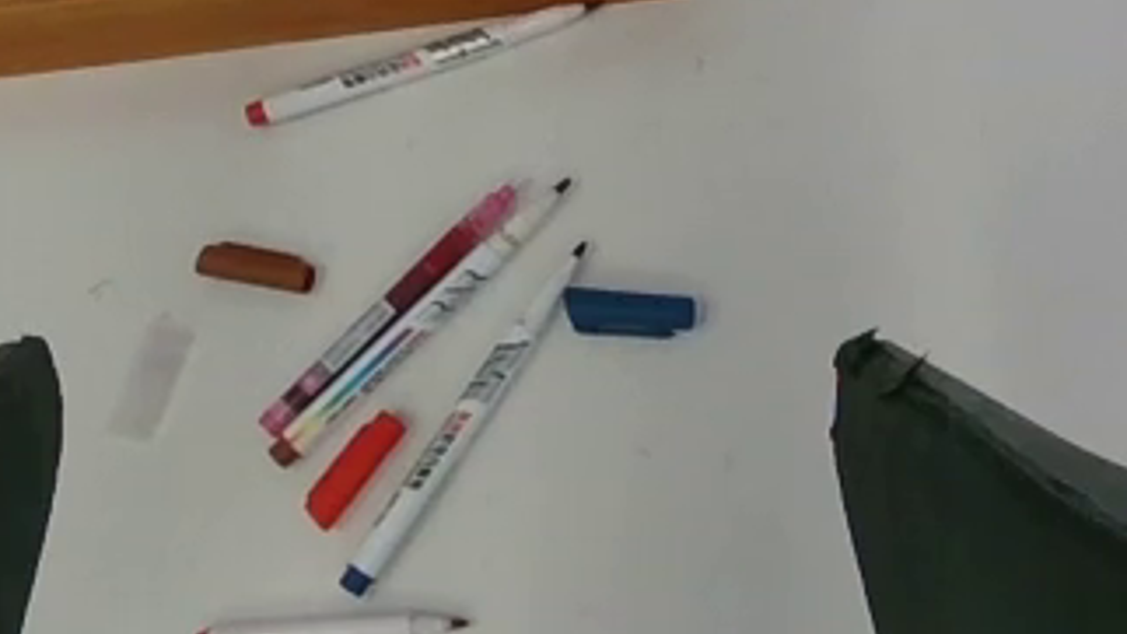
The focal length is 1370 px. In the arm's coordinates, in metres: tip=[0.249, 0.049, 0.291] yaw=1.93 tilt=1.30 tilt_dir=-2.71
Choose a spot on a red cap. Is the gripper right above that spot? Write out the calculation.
Red cap: at (362, 460)
Going straight down, the gripper lands at: (698, 627)
Gap right in the picture: about -0.103 m
Gap up in the picture: about 0.054 m
Picture right, in the arm's axes = (cos(yaw), sin(yaw)) = (cos(1.93), sin(1.93)) = (-0.352, 0.936)
Picture up, in the arm's axes = (-sin(yaw), cos(yaw)) = (-0.936, -0.352)
Move = gap right * picture right + gap up * picture up = -0.103 * (-0.352, 0.936) + 0.054 * (-0.936, -0.352) = (-0.014, -0.115) m
Target = tip + move = (0.249, 0.049) + (-0.014, -0.115) = (0.235, -0.066) m
Distance to move = sqrt((-0.014)^2 + (-0.115)^2) = 0.116 m
Lined up (within 0.02 m)? 0.116 >= 0.02, so no
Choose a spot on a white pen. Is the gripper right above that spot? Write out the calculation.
White pen: at (516, 348)
Going straight down, the gripper lands at: (698, 627)
Gap right in the picture: about -0.052 m
Gap up in the picture: about 0.087 m
Picture right, in the arm's axes = (cos(yaw), sin(yaw)) = (cos(1.93), sin(1.93)) = (-0.352, 0.936)
Picture up, in the arm's axes = (-sin(yaw), cos(yaw)) = (-0.936, -0.352)
Move = gap right * picture right + gap up * picture up = -0.052 * (-0.352, 0.936) + 0.087 * (-0.936, -0.352) = (-0.063, -0.079) m
Target = tip + move = (0.249, 0.049) + (-0.063, -0.079) = (0.186, -0.030) m
Distance to move = sqrt((-0.063)^2 + (-0.079)^2) = 0.101 m
Lined up (within 0.02 m)? 0.101 >= 0.02, so no
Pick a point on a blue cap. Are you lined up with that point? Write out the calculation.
Blue cap: at (593, 306)
Going straight down, the gripper lands at: (698, 627)
Gap right in the picture: about -0.025 m
Gap up in the picture: about 0.098 m
Picture right, in the arm's axes = (cos(yaw), sin(yaw)) = (cos(1.93), sin(1.93)) = (-0.352, 0.936)
Picture up, in the arm's axes = (-sin(yaw), cos(yaw)) = (-0.936, -0.352)
Move = gap right * picture right + gap up * picture up = -0.025 * (-0.352, 0.936) + 0.098 * (-0.936, -0.352) = (-0.083, -0.058) m
Target = tip + move = (0.249, 0.049) + (-0.083, -0.058) = (0.166, -0.009) m
Distance to move = sqrt((-0.083)^2 + (-0.058)^2) = 0.101 m
Lined up (within 0.02 m)? 0.101 >= 0.02, so no
